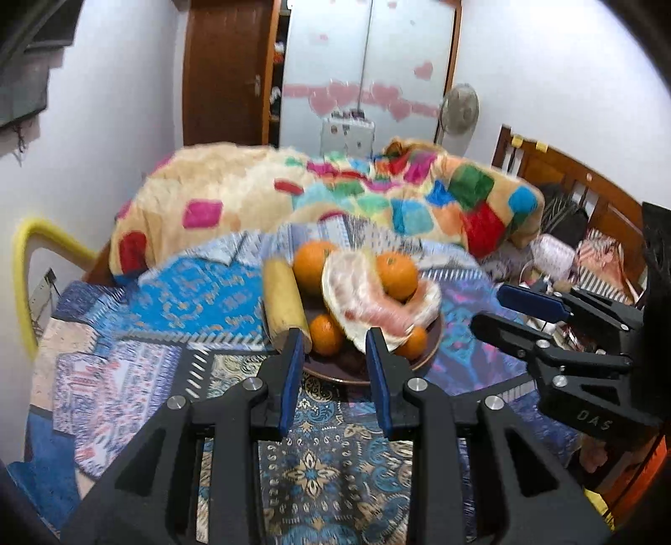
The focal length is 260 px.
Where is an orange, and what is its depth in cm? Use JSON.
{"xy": [397, 271], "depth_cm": 28.1}
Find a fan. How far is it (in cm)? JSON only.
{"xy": [460, 108], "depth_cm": 138.4}
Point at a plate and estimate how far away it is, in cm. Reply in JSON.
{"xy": [346, 367], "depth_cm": 21.9}
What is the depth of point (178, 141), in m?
2.041
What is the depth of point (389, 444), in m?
0.170
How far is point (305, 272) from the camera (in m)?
0.276
